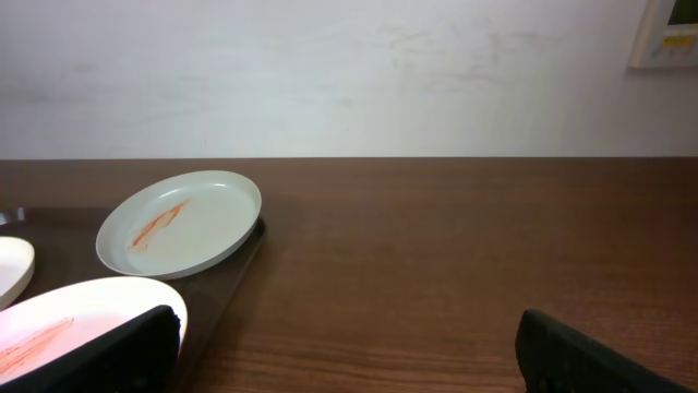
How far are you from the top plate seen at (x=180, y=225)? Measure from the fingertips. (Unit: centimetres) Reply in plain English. The gap is 39.9 centimetres.
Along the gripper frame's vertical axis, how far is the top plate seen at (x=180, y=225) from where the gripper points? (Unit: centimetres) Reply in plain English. Shift 14.4 centimetres down.
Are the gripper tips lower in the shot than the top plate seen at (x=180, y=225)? Yes.
